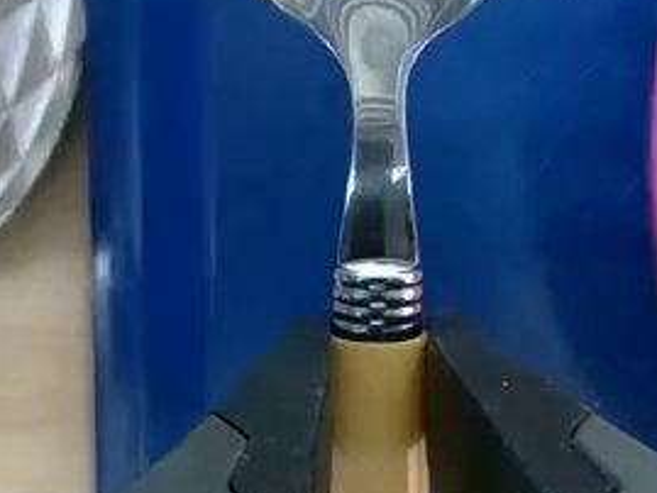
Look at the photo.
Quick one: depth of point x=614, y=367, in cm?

18 centimetres or so.

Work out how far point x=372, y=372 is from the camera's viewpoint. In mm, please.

Somewhere near 96 millimetres.

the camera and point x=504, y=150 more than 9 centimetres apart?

Yep.

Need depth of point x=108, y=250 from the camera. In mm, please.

That's 155 millimetres.

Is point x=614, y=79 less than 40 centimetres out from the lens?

Yep.

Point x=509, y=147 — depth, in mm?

About 175 millimetres.

